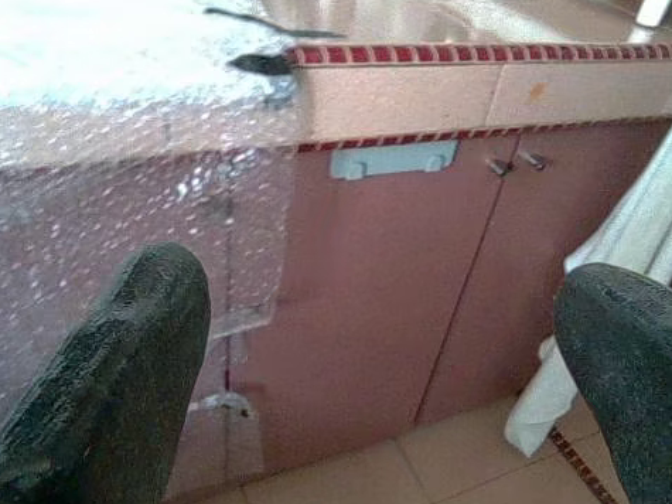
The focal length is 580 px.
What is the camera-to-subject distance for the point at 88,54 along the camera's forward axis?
1.201ft

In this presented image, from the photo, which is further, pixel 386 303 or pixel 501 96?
pixel 386 303

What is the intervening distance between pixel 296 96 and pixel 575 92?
0.310 metres

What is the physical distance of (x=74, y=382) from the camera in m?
0.064

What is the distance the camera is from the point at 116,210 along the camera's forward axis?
0.439m

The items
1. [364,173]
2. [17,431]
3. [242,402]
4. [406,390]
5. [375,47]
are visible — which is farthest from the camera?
[406,390]

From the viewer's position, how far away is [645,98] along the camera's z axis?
2.051 ft

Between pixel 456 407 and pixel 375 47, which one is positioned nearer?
pixel 375 47

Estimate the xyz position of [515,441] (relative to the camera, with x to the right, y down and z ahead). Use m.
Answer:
(0.316, 0.332, 1.000)

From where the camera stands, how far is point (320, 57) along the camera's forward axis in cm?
44.0

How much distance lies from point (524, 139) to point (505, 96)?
0.136 metres

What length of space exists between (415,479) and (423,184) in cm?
56.2

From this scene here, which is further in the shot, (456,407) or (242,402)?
(456,407)

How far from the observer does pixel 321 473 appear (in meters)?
0.960

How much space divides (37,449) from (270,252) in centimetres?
46.8

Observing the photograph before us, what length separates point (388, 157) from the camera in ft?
1.933

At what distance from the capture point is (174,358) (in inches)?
3.32

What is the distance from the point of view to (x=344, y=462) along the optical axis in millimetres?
978

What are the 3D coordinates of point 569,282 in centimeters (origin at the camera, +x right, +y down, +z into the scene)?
(4.2, 0.5, 10.2)

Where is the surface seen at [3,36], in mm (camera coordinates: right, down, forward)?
(-199, -129, 354)

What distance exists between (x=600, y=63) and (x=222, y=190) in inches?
15.38

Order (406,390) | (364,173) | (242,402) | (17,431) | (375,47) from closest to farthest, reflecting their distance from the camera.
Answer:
(17,431) < (375,47) < (364,173) < (242,402) < (406,390)
